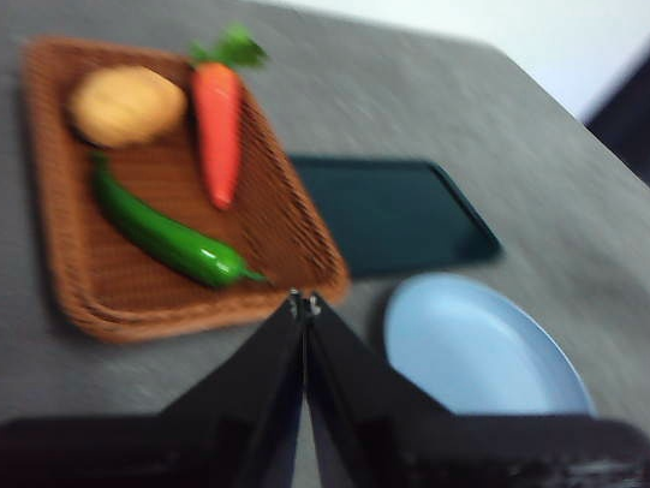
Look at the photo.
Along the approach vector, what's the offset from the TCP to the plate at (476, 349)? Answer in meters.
around 0.301 m

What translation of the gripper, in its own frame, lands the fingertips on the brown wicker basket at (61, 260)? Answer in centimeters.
13.7 cm left, 6.8 cm down, 16.3 cm forward

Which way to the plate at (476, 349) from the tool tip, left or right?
right

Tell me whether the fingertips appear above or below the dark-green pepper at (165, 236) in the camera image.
below

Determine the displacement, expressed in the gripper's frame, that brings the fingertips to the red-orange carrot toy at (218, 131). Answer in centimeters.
7.5 cm left, 3.9 cm down, 35.2 cm forward

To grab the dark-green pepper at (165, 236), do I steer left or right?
left

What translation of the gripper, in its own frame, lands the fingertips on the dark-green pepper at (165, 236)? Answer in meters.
0.098 m left, 0.086 m down, 0.236 m forward

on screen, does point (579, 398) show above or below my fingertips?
below

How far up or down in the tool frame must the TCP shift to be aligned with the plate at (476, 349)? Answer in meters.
0.227 m down

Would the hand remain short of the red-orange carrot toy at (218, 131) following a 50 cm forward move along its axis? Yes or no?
no

